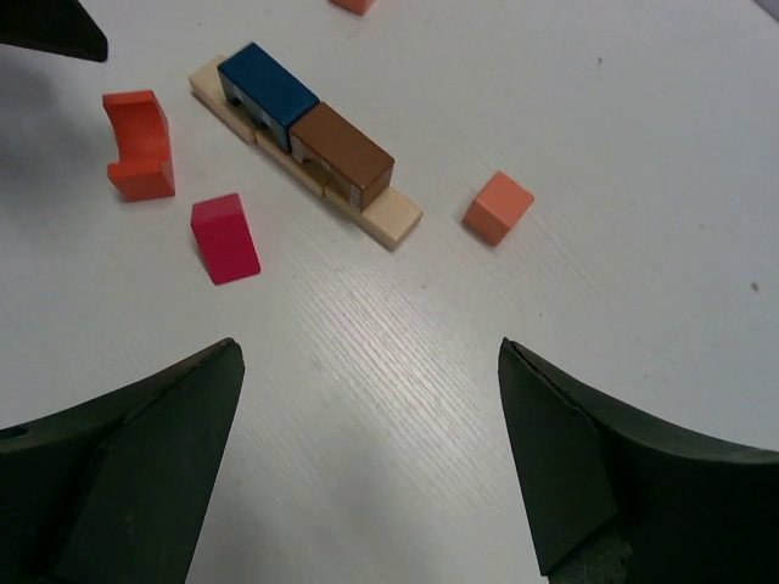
Operator: If a robot sorting these two by position mixed up its rule and ordered them right-to-left instead of left-to-right, which comes first, the red block @ (220, 228) or the red-orange block @ (502, 203)?
Robot: The red-orange block
Operator: If a crop mistakenly cut the red block @ (220, 228) out of the photo, which half was removed, right or left?
Robot: Left
Operator: If this picture were rotated 90 degrees counterclockwise, which of the blue block @ (256, 82) or the red block @ (220, 228) would be further left?
Robot: The blue block
Operator: Would pushing the blue block @ (256, 82) to the right, as seen from the camera, move it toward the red-orange block @ (502, 203)?
Robot: Yes
